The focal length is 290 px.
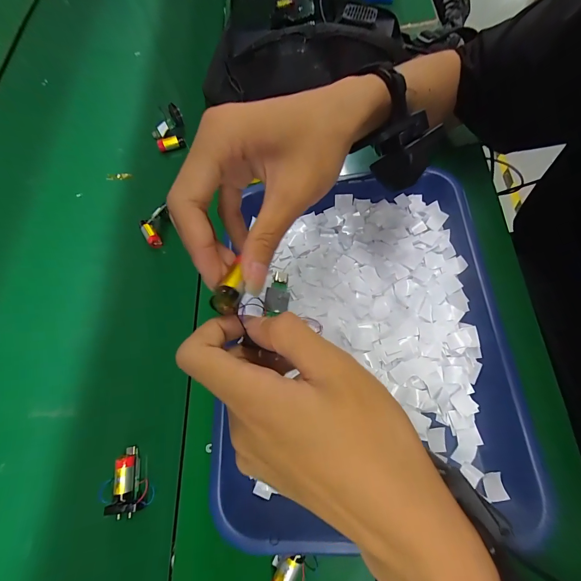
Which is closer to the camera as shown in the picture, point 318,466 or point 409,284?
point 318,466

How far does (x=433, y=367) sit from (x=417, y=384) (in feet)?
0.069

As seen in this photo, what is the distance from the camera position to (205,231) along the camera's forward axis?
0.151m

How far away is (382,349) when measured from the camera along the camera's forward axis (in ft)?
0.887

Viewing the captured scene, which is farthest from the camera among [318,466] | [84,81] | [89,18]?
[84,81]

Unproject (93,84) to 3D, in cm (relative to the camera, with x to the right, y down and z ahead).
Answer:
(-81.9, -85.5, 122.3)

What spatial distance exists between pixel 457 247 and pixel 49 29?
58.11 inches

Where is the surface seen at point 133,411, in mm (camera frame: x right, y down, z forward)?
(-220, 170, 415)

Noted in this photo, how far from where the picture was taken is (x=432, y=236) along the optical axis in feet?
0.999

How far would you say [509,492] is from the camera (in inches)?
8.77

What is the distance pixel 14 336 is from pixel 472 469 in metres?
1.311

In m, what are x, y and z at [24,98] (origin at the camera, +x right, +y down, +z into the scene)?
(-1.023, -0.739, 1.133)

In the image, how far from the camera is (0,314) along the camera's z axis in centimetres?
95.7

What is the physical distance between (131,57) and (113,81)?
16.8 centimetres

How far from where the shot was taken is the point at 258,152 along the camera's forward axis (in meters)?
0.149

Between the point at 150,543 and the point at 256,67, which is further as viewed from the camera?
the point at 256,67

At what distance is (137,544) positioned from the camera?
322mm

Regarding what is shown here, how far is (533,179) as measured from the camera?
49.9 cm

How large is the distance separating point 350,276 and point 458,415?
0.497 feet

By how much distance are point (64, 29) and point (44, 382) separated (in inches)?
46.29

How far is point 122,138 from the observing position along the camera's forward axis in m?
1.435

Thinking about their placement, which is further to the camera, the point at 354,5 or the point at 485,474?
the point at 354,5

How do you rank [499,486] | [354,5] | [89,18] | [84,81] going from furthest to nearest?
[84,81] > [89,18] > [354,5] > [499,486]
